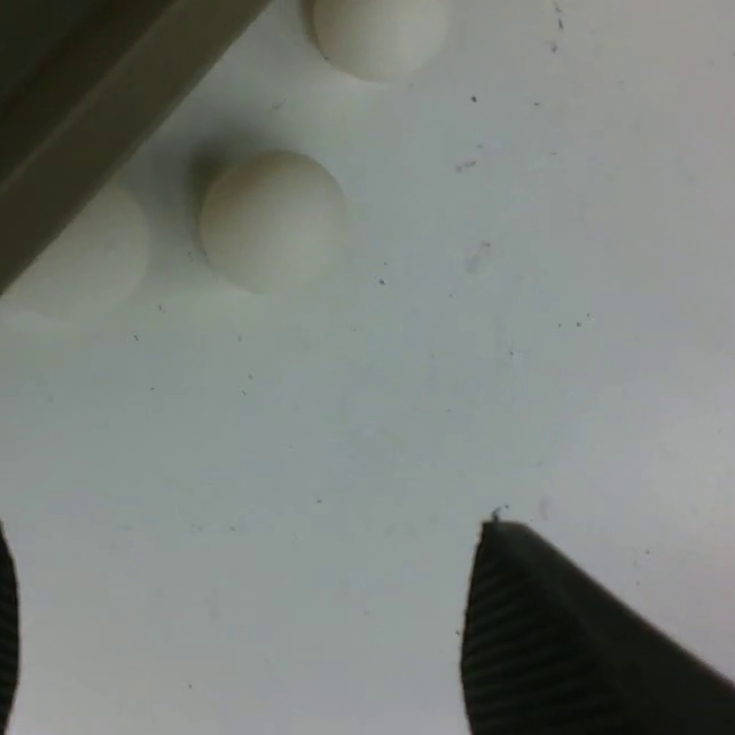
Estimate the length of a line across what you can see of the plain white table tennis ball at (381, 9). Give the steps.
Real size ≈ 3.8 cm
Edges: (313, 9), (451, 9)
Size in pixels = 451 − 313 = 138 px
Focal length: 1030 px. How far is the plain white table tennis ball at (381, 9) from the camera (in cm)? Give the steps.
Depth = focal length × real size ÷ size in pixels = 1030 × 3.8 ÷ 138 = 28.4 cm
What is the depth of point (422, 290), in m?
0.320
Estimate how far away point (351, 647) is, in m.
0.292
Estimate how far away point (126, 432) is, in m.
0.279
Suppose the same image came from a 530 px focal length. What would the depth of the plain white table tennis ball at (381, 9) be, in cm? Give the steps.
Depth = focal length × real size ÷ size in pixels = 530 × 3.8 ÷ 138 = 14.6 cm
